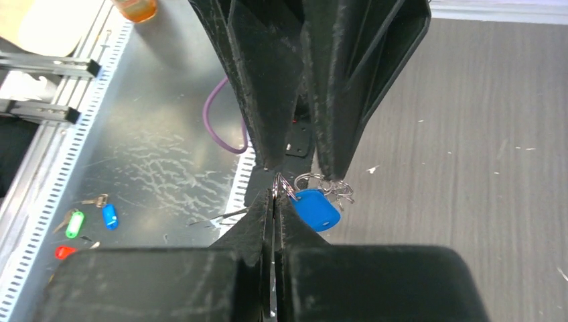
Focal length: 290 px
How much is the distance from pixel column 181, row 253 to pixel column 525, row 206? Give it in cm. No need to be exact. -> Best guess: 55 centimeters.
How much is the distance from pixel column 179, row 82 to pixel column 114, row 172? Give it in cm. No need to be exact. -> Best guess: 22 centimeters.
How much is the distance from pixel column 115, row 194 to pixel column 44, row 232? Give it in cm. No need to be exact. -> Best guess: 15 centimeters.
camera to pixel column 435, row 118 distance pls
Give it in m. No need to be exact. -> Close to 0.49 meters.
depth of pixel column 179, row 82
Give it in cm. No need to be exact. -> It's 59 centimeters away.
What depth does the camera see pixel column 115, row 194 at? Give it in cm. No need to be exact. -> Its depth is about 54 centimeters.
